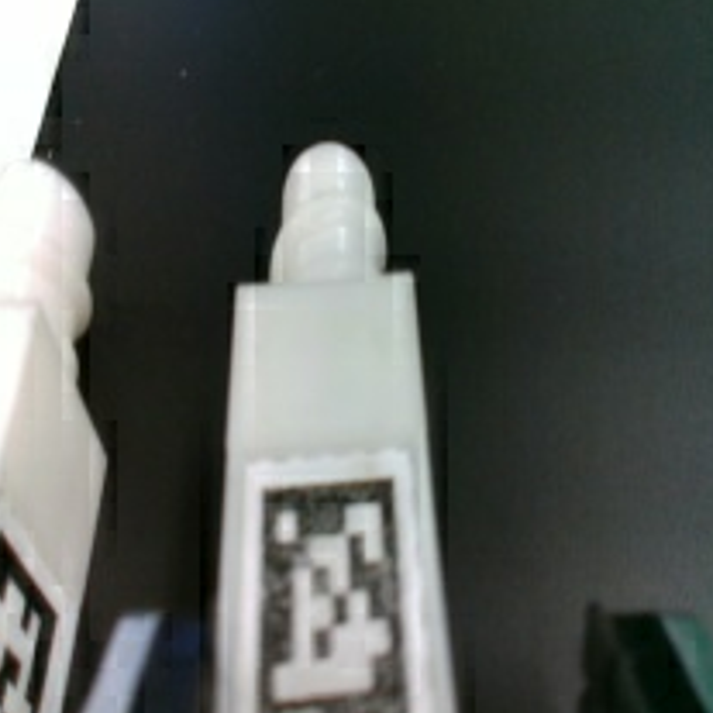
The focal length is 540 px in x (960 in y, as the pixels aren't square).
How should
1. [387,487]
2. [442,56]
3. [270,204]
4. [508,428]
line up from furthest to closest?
[442,56] → [270,204] → [508,428] → [387,487]

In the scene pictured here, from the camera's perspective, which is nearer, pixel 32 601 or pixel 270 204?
pixel 32 601

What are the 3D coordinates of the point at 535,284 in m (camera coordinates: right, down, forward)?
(0.043, -0.010, 0.129)

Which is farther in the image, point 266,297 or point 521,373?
point 521,373

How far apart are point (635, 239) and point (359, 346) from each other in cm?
8.4

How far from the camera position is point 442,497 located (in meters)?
0.110

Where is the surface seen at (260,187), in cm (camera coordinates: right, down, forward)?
(-2.5, -2.5, 14.2)

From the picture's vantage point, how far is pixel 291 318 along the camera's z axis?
3.58 inches

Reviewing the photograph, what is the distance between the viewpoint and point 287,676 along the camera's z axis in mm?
71

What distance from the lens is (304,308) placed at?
0.301 feet

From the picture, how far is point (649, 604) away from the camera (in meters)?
0.102

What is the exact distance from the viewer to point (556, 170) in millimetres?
143

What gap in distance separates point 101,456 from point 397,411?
63mm

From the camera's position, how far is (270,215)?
0.454 feet

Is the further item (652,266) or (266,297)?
(652,266)

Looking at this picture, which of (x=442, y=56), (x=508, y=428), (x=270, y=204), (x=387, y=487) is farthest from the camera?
(x=442, y=56)

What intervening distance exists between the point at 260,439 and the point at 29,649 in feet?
0.135

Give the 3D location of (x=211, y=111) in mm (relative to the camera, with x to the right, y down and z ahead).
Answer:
(-40, -38, 152)

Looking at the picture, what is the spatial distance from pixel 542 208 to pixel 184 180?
9.2 centimetres

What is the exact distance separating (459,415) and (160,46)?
110 mm

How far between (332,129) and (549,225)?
0.059 m

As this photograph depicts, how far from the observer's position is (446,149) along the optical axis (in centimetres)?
14.6

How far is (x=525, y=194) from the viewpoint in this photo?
0.458 feet
